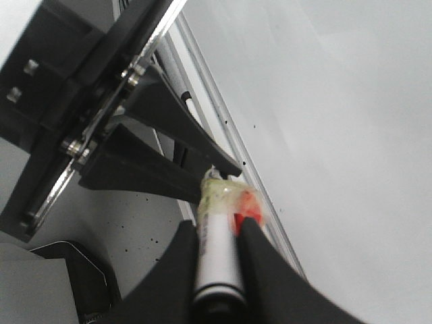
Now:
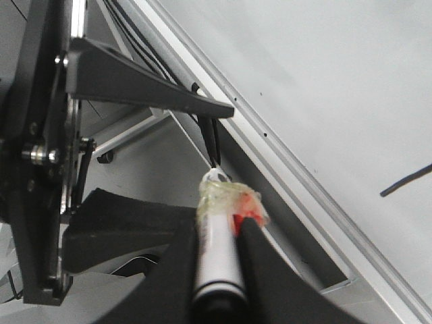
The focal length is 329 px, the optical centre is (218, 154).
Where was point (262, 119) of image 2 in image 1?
[246, 149]
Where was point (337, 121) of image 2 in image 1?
[318, 174]
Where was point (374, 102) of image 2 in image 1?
[357, 169]
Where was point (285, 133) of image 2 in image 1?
[264, 168]
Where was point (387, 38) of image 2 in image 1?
[387, 123]
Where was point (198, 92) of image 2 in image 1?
[188, 102]
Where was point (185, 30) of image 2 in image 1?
[198, 43]
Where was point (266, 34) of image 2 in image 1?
[280, 79]
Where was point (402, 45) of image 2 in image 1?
[398, 133]
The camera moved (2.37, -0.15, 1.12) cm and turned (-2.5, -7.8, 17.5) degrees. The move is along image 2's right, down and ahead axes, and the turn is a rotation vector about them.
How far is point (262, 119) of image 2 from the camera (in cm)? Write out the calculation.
Match in image 1: (246, 149)
Lens distortion: small
With the camera's turn undone = (246, 149) rotated by (2.5, 7.8, -17.5) degrees = (286, 119)
Disparity in x = 286 - 262 = 24 px
Pixels from centre = 286 - 218 = 68 px
Depth = (focal length · move right - pixels from centre · move ahead) / disparity = (329 · 2.37 - 68 · 1.12) / 24 = (779.73 - 76.16) / 24 = 703.57 / 24 = 29.3 cm
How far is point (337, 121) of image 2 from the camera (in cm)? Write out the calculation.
Match in image 1: (318, 174)
Lens distortion: small
With the camera's turn undone = (318, 174) rotated by (2.5, 7.8, -17.5) degrees = (368, 121)
Disparity in x = 368 - 337 = 31 px
Pixels from centre = 368 - 218 = 150 px
Depth = (focal length · move right - pixels from centre · move ahead) / disparity = (329 · 2.37 - 150 · 1.12) / 31 = (779.73 - 168) / 31 = 611.73 / 31 = 19.7 cm
